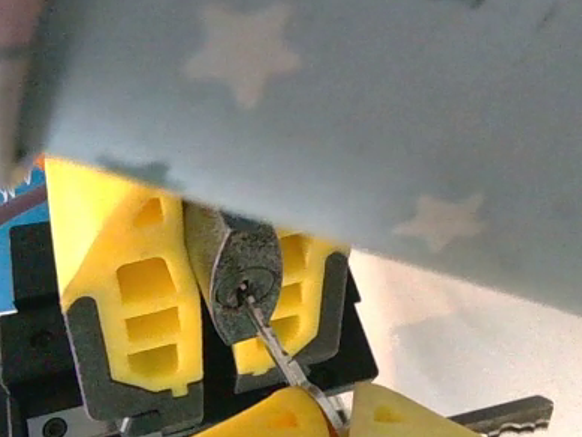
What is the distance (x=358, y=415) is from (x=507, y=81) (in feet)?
0.169

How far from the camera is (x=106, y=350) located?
126 millimetres

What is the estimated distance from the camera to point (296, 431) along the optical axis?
0.076 metres

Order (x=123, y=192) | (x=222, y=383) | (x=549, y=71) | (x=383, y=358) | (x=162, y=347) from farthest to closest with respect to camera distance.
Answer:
(x=383, y=358) → (x=222, y=383) → (x=162, y=347) → (x=123, y=192) → (x=549, y=71)

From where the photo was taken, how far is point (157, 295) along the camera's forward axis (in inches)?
4.83

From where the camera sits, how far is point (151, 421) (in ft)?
0.477

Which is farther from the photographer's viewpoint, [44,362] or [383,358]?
[383,358]

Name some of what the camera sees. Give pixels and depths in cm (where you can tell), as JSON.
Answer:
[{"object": "small dark padlock", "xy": [238, 273], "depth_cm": 11.3}, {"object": "thin silvery key", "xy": [288, 361]}]

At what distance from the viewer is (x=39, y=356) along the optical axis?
164 millimetres

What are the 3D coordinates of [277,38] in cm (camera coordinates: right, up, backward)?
(-0.1, 1.4, -4.4)

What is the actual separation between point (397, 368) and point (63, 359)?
9.64 inches

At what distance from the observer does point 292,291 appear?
0.136m

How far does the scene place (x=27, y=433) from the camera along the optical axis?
6.25 inches

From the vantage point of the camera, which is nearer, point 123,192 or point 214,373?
point 123,192

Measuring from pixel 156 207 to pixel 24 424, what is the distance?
3.34 inches

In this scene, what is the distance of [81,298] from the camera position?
4.63 inches

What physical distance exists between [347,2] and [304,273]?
0.306 feet

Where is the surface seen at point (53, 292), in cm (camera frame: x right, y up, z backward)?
(-6.8, -2.1, -17.2)
